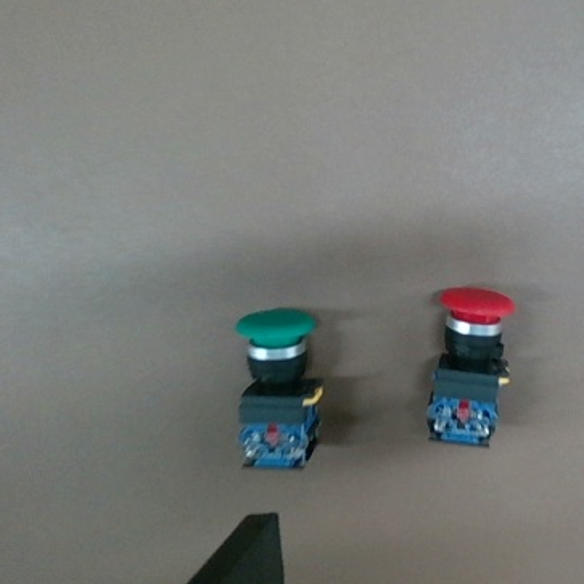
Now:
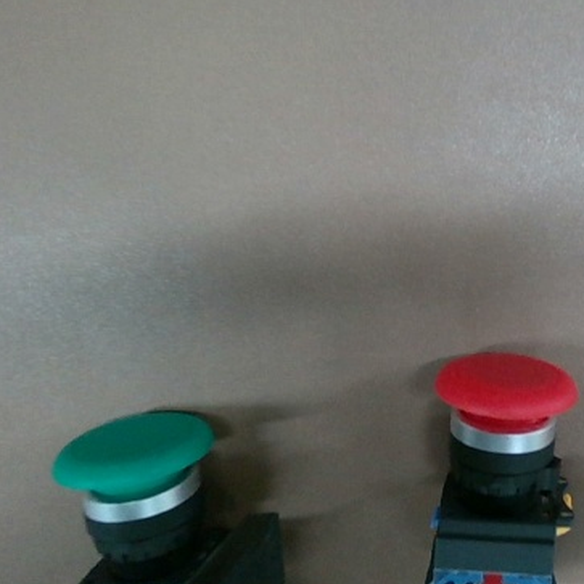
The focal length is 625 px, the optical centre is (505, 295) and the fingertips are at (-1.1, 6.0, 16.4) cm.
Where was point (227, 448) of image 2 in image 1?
[319, 333]
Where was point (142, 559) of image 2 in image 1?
[276, 382]
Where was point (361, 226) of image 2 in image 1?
[401, 214]
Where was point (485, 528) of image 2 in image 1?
[461, 376]
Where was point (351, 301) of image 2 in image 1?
[392, 256]
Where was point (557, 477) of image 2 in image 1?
[502, 353]
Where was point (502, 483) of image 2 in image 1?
[471, 351]
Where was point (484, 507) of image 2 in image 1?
[461, 364]
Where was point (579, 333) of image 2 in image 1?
[519, 279]
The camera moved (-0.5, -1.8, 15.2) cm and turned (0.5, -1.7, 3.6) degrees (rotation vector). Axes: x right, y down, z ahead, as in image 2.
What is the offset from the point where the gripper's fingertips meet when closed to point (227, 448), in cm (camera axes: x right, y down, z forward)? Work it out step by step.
In image 1: (319, 333)
Lens distortion: small
Without the rotation = (319, 333) rotated by (-0.5, 1.7, -3.6) degrees = (342, 349)
Shift in x = 342 - 227 = 115 px
Pixels from centre = 342 - 505 = -163 px
Depth = (focal length × move right - pixels from centre × move ahead) / shift = (625 × (-0.5) - (-163) × 15.2) / 115 = (-312.5 - (-2477.6)) / 115 = 2165.1 / 115 = 18.8 cm
Right of the camera = (x - centre x) × depth / focal length = (227 - 505) × 18.8 / 625 = -8.4 cm
Down from the camera = (y - centre y) × depth / focal length = (448 - 295) × 18.8 / 625 = 4.6 cm
Offset = (right, down, depth) - fingertips = (-8.4, 4.6, 18.8) - (-1.1, 6.0, 16.4) = (-7.3, -1.4, 2.4) cm
Between the fingers? no
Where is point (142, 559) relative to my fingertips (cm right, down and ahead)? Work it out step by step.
In image 1: (276, 382)
Lens distortion: small
Without the rotation = (276, 382) rotated by (-0.5, 1.7, -3.6) degrees = (303, 400)
Shift in x = 303 - 142 = 161 px
Pixels from centre = 303 - 505 = -202 px
Depth = (focal length × move right - pixels from centre × move ahead) / shift = (625 × (-0.5) - (-202) × 15.2) / 161 = (-312.5 - (-3070.4)) / 161 = 2757.9 / 161 = 17.1 cm
Right of the camera ≈ -10.1 cm
Down from the camera ≈ 7.3 cm
Offset = (right, down, depth) - fingertips = (-10.1, 7.3, 17.1) - (-1.1, 6.0, 16.4) = (-9.0, 1.3, 0.7) cm
Between the fingers? no
